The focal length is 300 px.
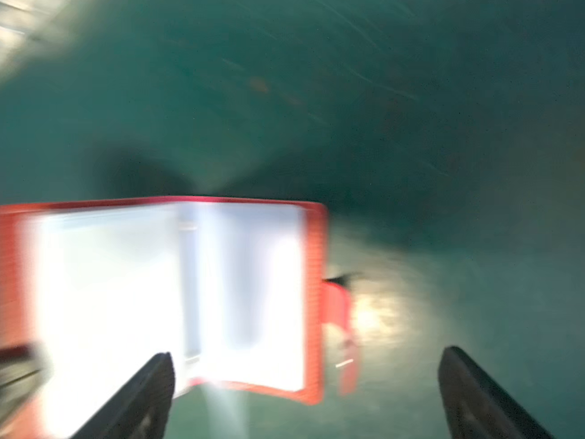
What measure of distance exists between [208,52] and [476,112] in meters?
0.135

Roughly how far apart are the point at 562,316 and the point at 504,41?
0.406 ft

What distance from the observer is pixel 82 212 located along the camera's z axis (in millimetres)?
131

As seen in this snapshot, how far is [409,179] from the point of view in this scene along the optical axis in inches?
5.83

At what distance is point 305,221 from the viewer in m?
0.160

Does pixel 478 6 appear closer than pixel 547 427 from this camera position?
Yes

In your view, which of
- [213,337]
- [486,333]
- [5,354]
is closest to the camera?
[5,354]

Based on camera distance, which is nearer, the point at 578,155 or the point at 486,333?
the point at 578,155

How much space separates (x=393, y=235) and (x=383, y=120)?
0.054 meters

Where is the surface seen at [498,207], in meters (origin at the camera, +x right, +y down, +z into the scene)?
(0.098, -0.006, 0.143)

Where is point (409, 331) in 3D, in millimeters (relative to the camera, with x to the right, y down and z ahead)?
(62, 54, 162)

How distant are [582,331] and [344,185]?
0.427 feet

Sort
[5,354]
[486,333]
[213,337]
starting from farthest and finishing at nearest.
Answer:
[213,337] → [486,333] → [5,354]

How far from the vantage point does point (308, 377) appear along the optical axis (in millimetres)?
177

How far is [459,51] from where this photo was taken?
13.5cm

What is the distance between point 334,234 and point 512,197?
8.4 centimetres

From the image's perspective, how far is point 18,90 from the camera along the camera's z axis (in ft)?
0.586

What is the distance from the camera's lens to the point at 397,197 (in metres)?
0.151

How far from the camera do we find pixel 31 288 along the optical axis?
0.132m

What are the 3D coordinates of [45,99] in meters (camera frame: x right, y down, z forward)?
(-0.146, -0.066, 0.176)

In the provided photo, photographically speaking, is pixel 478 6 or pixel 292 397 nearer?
pixel 478 6

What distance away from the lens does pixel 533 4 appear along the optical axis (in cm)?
12.7

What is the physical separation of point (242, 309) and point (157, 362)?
0.271 ft
